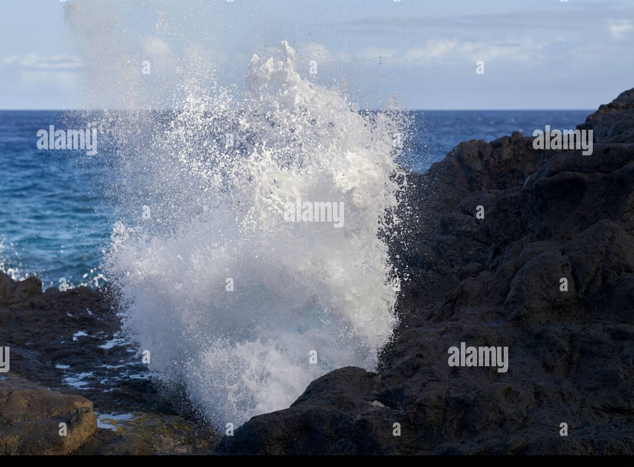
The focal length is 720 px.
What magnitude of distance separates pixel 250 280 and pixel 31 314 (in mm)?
3380

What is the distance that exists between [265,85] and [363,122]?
1.33m

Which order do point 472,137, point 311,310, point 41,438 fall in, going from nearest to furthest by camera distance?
point 41,438
point 311,310
point 472,137

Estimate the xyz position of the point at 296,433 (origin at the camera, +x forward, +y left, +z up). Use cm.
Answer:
(472, 14, -131)

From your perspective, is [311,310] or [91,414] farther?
[311,310]

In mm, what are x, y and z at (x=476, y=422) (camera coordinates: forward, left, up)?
(4464, -991, -1174)

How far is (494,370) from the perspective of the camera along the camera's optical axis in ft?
16.0

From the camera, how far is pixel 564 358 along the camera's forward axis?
4872 mm

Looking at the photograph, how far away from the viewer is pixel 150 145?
12.3 m

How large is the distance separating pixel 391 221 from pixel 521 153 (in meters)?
2.55

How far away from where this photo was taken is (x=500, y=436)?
434 centimetres

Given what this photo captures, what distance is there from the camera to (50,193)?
73.6 ft

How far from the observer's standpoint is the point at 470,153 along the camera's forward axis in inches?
383

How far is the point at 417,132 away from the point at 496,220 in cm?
199

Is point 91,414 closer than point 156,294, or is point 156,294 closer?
point 91,414

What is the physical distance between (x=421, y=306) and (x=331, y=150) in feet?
6.53

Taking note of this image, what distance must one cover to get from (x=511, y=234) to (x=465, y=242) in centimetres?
103

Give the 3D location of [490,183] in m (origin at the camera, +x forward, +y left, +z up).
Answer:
(9.36, -2.25, 0.64)

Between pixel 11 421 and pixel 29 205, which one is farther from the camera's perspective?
pixel 29 205

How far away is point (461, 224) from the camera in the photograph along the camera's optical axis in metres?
8.18

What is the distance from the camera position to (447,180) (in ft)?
31.2

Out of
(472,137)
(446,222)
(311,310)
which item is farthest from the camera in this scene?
(472,137)

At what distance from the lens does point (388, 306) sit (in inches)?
275
